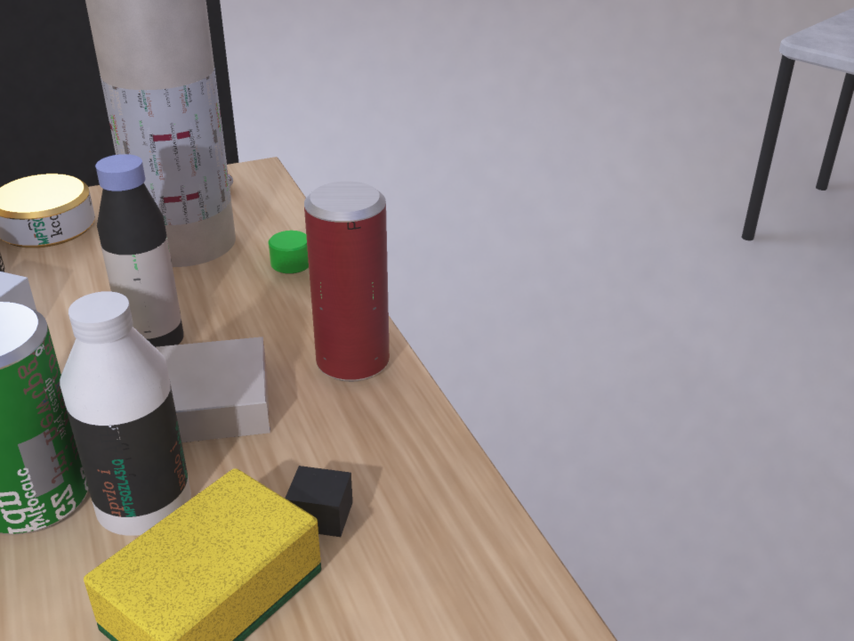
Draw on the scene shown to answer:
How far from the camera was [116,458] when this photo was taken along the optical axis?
496 millimetres

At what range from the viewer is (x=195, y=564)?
0.459 meters

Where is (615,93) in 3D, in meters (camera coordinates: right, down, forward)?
(0.605, -0.731, 2.950)

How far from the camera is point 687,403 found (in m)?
1.643

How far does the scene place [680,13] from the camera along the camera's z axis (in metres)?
3.708

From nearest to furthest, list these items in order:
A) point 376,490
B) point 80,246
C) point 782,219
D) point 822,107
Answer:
1. point 376,490
2. point 80,246
3. point 782,219
4. point 822,107

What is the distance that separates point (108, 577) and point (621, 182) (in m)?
2.117

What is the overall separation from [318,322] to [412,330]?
1.201 m

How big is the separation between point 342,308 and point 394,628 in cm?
21.8

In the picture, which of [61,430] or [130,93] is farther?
[130,93]

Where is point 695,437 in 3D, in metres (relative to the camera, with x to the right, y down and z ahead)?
(0.458, 0.200, 1.567)

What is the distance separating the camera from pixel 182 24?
68.0cm

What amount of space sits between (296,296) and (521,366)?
103.5 centimetres

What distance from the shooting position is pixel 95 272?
0.771m

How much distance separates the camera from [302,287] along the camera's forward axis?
0.754 m

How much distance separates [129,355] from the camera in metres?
0.479

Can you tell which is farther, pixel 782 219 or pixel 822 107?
pixel 822 107

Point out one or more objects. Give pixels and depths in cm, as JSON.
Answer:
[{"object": "sponge", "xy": [208, 567], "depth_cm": 45.8}, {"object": "bottle", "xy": [123, 417], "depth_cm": 48.2}]
